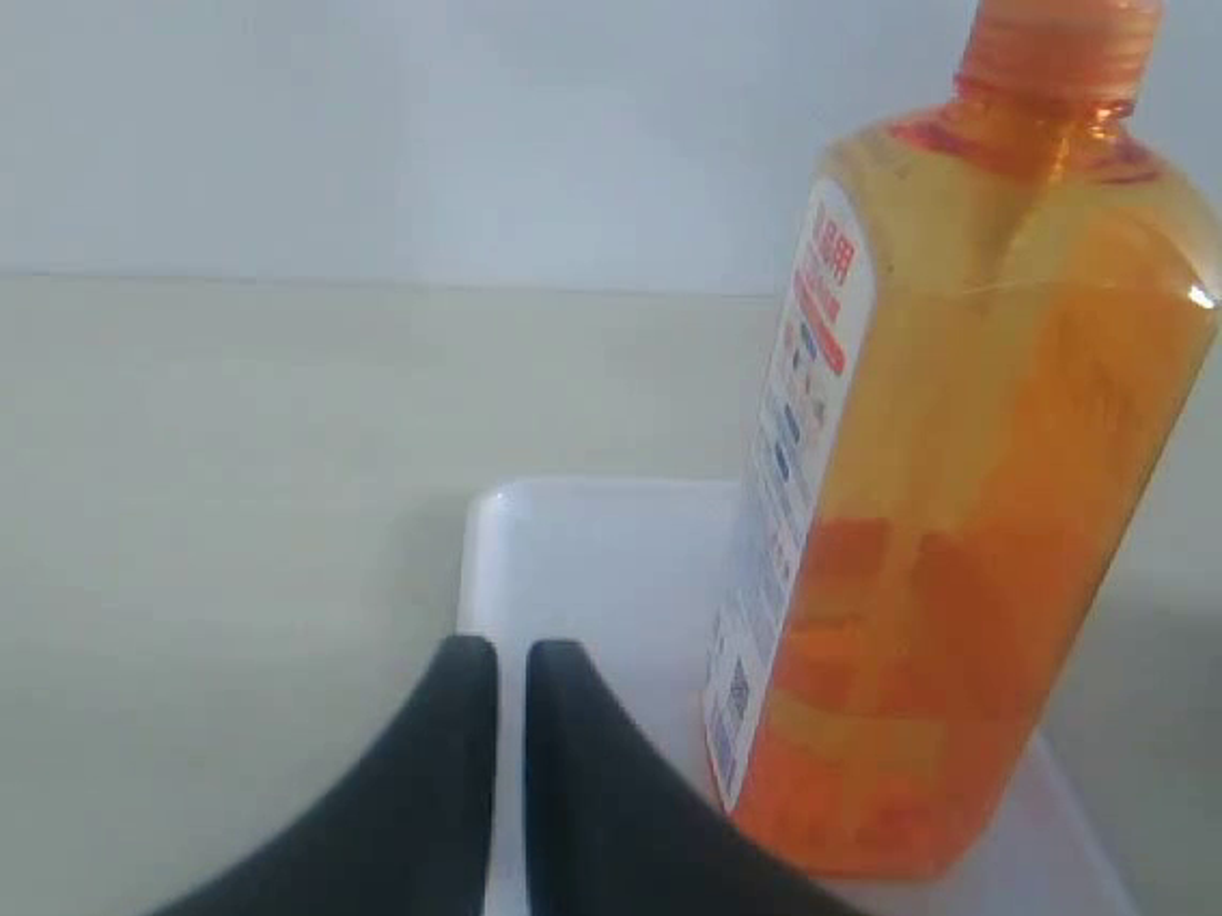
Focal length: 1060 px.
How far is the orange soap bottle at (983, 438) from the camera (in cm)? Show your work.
True span ≈ 9.8 cm
Endpoints: (765, 381), (1149, 481)
Span in the image = sqrt((1149 - 765)^2 + (481 - 381)^2) = 397 px
Depth = focal length * true span / span in the image = 1060 * 9.8 / 397 = 26.2 cm
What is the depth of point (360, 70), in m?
0.623
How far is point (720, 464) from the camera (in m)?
0.536
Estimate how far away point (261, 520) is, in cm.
48.4
